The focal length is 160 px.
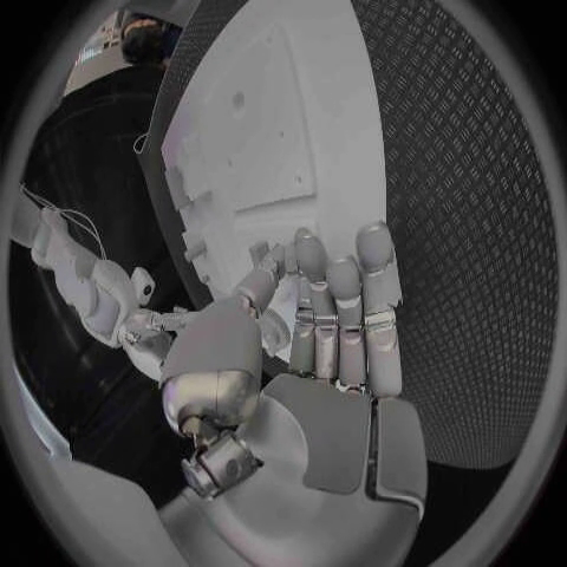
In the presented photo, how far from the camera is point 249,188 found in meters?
0.141

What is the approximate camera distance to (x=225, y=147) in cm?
13.6

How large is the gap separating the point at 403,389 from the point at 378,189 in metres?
0.174

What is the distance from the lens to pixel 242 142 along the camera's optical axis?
12.1 centimetres

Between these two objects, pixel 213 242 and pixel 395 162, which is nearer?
pixel 395 162

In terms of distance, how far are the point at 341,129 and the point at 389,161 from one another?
34 millimetres

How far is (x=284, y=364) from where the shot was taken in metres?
0.337

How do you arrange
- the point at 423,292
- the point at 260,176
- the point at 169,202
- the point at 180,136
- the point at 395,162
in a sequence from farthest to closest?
the point at 169,202 > the point at 180,136 > the point at 260,176 > the point at 423,292 > the point at 395,162

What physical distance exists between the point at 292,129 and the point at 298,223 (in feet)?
0.192

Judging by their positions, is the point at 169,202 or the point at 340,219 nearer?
the point at 340,219

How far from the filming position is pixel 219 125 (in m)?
0.128

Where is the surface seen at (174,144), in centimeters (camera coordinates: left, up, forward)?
(19.9, 20.0, 20.3)

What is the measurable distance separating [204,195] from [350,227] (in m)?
0.192

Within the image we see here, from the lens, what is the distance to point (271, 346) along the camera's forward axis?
0.251m

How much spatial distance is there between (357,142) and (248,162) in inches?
3.66

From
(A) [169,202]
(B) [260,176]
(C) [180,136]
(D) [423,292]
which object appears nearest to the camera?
(D) [423,292]

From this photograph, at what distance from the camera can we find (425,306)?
101mm

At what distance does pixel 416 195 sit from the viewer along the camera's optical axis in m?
0.078

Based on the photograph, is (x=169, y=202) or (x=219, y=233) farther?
(x=169, y=202)

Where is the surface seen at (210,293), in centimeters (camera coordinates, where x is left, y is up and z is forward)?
(19.8, -1.5, 39.6)

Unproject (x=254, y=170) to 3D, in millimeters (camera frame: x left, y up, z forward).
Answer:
(29, 82, 128)

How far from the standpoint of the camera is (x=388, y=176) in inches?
3.29

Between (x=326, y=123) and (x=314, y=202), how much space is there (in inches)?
1.90
